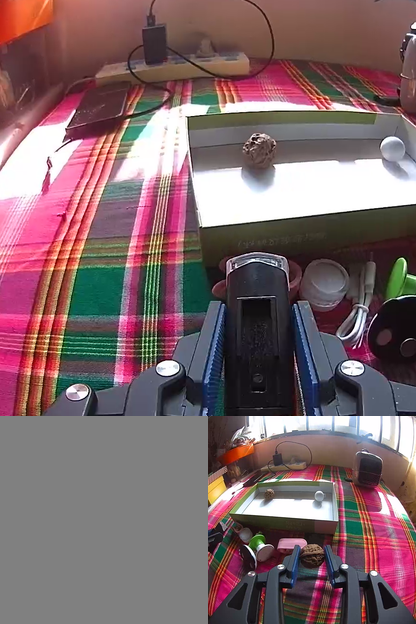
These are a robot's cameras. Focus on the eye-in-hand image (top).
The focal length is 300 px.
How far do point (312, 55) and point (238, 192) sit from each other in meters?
0.480

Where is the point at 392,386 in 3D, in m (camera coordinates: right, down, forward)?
(0.049, 0.049, 0.061)

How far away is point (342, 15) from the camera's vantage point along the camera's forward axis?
0.486m

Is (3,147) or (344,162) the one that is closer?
(344,162)

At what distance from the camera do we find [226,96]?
1.278 ft

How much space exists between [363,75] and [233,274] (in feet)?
1.889

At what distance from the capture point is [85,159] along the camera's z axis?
0.298 metres

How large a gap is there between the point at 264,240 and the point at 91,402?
13.3cm

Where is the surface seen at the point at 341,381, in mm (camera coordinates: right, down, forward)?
(34, 46, 65)

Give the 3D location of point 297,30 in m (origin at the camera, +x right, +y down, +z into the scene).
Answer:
(0.163, -0.363, 0.518)

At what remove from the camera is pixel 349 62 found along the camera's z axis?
55.7cm

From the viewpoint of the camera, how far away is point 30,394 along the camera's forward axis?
129mm

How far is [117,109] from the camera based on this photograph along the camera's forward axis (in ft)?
1.161

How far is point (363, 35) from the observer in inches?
20.05

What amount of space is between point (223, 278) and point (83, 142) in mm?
237

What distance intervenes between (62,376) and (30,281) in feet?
0.256

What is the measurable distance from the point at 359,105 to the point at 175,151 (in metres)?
0.280

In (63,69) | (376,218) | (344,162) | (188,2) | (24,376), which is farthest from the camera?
(63,69)

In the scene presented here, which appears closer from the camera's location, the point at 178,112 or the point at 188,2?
the point at 178,112

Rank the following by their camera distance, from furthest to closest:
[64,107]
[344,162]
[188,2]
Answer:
[188,2] > [64,107] > [344,162]

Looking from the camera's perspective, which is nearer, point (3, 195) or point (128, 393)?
point (128, 393)

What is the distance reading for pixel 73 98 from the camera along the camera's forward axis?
17.54 inches

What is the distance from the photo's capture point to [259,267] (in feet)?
0.387
